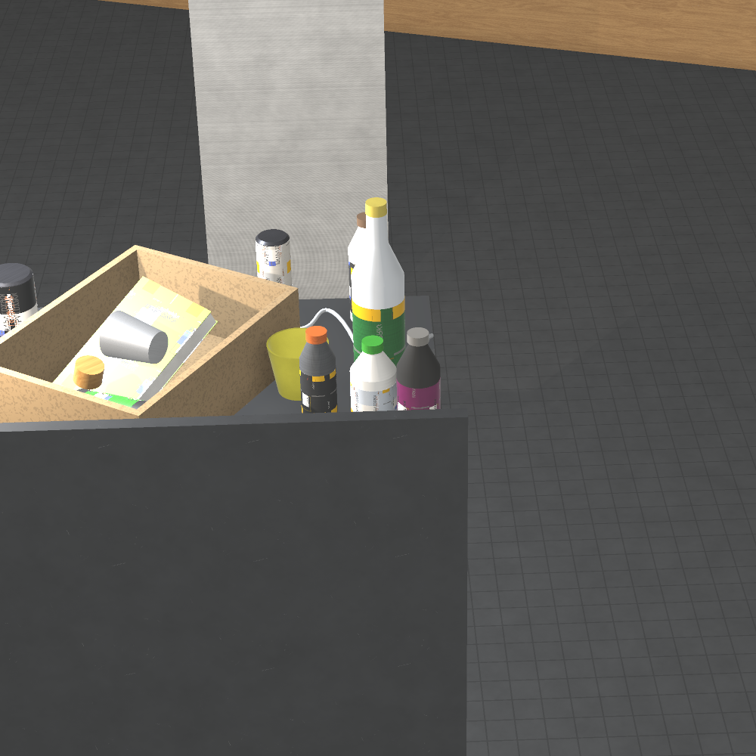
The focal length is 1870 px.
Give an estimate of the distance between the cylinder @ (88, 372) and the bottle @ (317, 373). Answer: Around 0.32 meters, point to point.
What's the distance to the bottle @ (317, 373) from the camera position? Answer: It's roughly 2.64 meters from the lens.
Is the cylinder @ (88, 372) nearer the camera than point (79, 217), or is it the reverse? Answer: The closer one is the cylinder @ (88, 372).
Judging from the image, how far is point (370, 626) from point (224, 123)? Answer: Approximately 2.05 meters.
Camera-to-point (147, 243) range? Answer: That's 4.74 meters.
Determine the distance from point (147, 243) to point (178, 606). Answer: Estimated: 2.46 meters.
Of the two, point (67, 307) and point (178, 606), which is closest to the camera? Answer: Should be point (178, 606).
